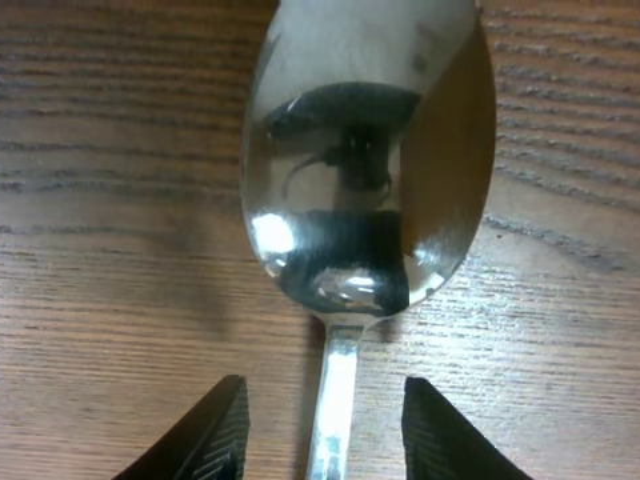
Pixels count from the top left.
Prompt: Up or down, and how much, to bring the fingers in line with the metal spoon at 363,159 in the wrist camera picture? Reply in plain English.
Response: A correction of 0.05 m up.

